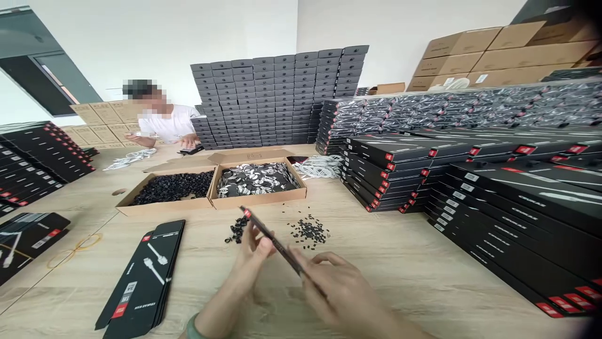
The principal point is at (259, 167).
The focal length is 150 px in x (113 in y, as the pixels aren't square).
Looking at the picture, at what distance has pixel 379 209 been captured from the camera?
41.6 cm

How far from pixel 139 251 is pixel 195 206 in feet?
0.612

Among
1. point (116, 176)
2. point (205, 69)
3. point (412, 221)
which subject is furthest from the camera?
point (116, 176)

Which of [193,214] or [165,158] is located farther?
[165,158]

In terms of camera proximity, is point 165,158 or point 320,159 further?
point 165,158

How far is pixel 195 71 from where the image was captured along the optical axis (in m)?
0.696

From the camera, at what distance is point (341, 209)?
454 mm

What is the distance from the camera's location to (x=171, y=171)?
725mm

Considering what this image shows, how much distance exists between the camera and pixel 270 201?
0.506 meters

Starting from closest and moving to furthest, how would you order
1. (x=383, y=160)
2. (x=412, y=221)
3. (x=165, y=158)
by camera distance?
1. (x=383, y=160)
2. (x=412, y=221)
3. (x=165, y=158)

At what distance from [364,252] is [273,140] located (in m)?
0.804

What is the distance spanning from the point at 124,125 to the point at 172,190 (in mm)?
2919

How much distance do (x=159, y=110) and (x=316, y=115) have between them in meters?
0.982

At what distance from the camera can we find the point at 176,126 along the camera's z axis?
47.92 inches

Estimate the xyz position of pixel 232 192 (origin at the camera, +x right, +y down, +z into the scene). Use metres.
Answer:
(-0.096, 0.119, 0.530)

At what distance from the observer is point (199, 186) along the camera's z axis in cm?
61.0

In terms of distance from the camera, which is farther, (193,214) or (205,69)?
(205,69)

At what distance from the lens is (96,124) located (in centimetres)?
236.1

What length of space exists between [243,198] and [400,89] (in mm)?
2833

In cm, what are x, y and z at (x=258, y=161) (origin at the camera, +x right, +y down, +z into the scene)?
(-0.6, -3.4, 71.0)

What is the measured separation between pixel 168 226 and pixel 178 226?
0.035 metres

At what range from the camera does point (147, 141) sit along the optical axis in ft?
3.565

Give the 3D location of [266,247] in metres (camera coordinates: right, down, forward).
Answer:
(0.011, 0.158, 0.223)
